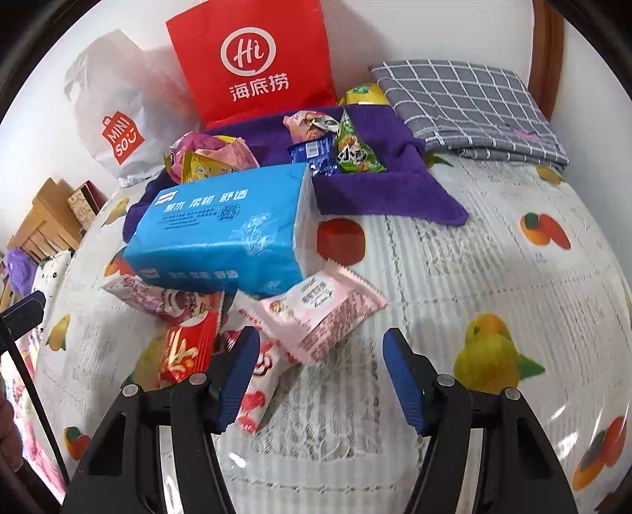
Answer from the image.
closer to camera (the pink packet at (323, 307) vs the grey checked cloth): pink packet
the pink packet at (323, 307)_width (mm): 43
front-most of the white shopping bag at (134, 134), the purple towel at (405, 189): purple towel
